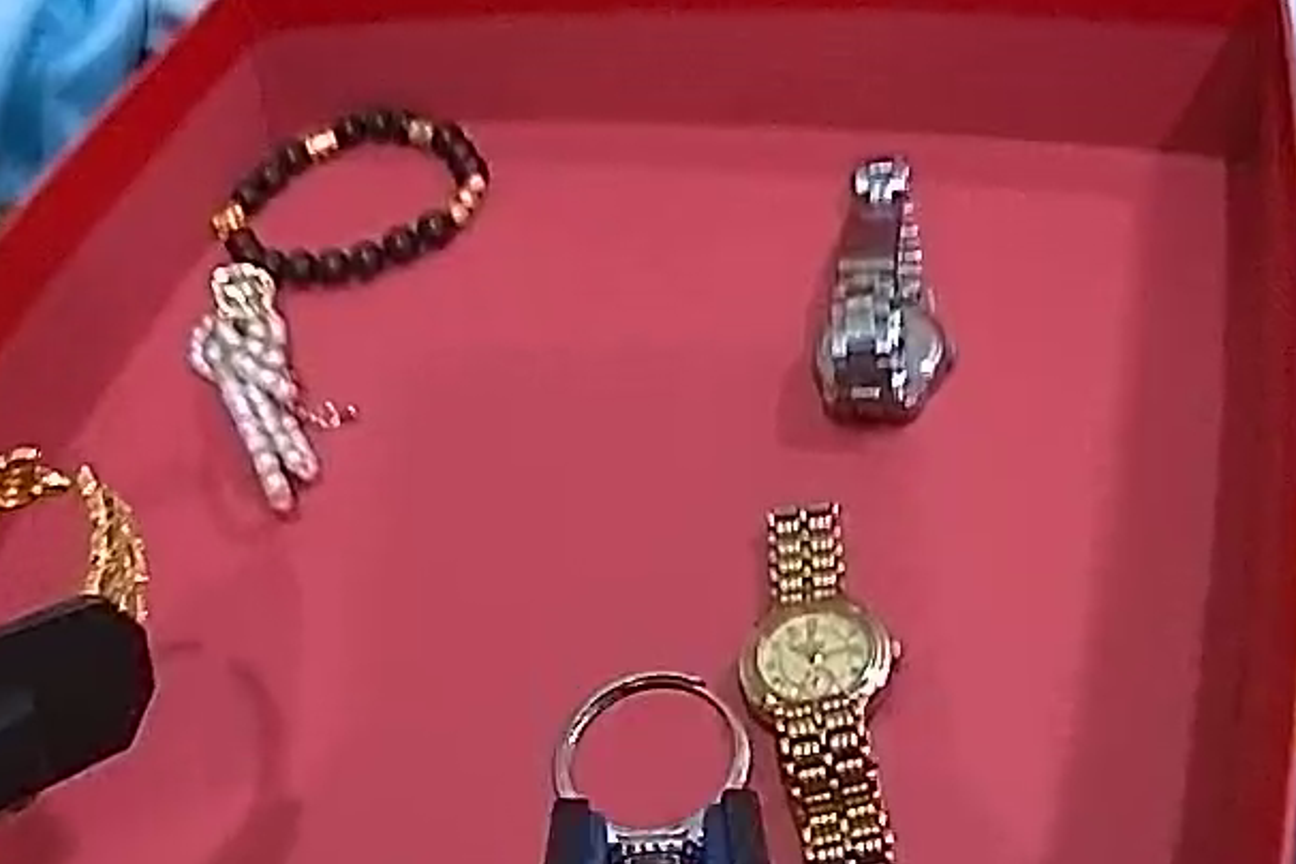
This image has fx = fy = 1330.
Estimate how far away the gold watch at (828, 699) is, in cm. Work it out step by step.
True size ≈ 2.0 cm
Edges: (745, 699), (880, 699)
Apparent size = 880 - 745 = 135 px
Depth = focal length * true size / apparent size = 1330 * 2.0 / 135 = 19.7 cm
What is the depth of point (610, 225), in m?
0.276
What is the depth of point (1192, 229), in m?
0.240
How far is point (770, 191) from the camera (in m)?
0.273
